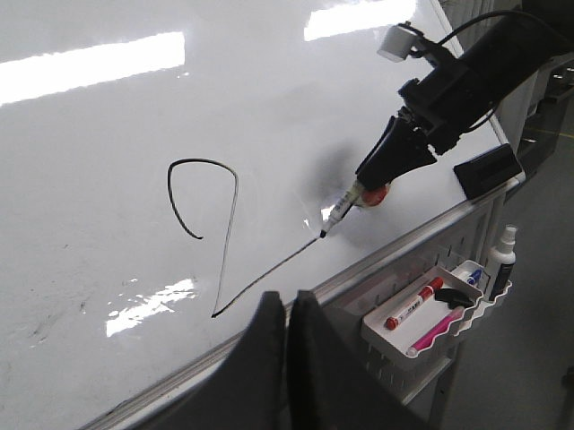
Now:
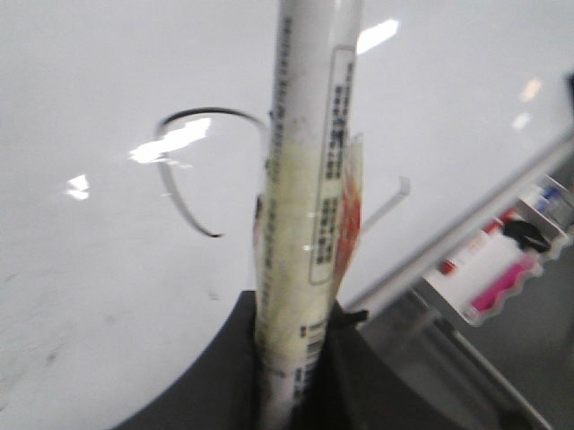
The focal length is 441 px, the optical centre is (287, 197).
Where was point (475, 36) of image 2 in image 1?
[371, 132]
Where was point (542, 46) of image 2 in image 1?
hidden
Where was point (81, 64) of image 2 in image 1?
[121, 125]
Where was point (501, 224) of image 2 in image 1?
[433, 291]
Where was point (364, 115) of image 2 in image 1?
[298, 172]
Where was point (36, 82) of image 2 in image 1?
[95, 132]
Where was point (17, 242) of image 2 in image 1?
[72, 223]
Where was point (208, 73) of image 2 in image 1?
[195, 137]
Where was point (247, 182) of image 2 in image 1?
[220, 205]
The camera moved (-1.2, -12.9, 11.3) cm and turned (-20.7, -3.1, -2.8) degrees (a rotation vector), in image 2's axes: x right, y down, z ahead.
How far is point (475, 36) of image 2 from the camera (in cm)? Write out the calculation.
Same point in image 1: (371, 132)
Lens distortion: small
Without the rotation = (371, 132) rotated by (20.7, 3.1, 2.8) degrees = (417, -45)
Parallax in y = -45 − 36 = -81 px
Pixels from centre = -45 − 197 = -242 px
Depth = (focal length × move down − pixels from centre × move ahead) / parallax = (441 × (-12.9) − (-242) × 11.3) / (-81) = (-5688.9 − (-2734.6)) / (-81) = -2954.3 / (-81) = 36.5 cm
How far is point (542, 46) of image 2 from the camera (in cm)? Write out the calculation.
Same point in image 1: hidden, so can't triangulate
Depth by eye ≈ 40.5 cm
